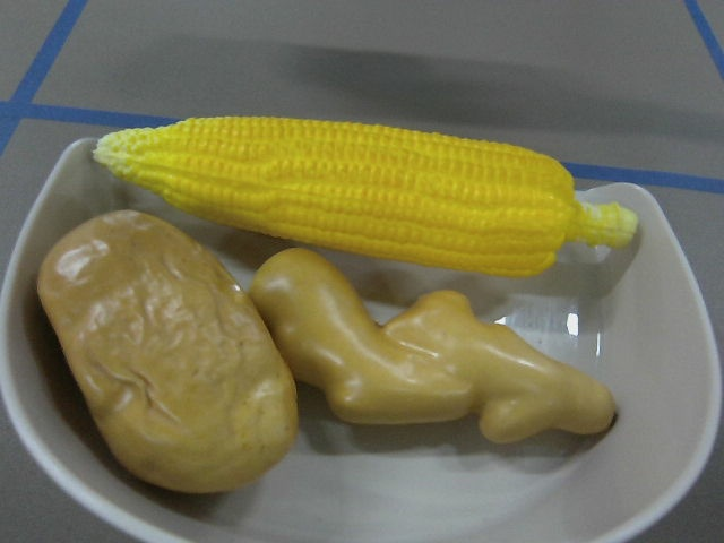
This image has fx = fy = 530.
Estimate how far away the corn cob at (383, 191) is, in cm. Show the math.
True size ≈ 19.9 cm
Edges: (96, 148), (635, 230)
Apparent size = √((635 - 96)² + (230 - 148)²) = 545 px
Depth = focal length × true size / apparent size = 530 × 19.9 / 545 = 19.4 cm
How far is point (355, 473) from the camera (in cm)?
18.1
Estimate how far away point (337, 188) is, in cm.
17.8
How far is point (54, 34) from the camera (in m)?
0.282
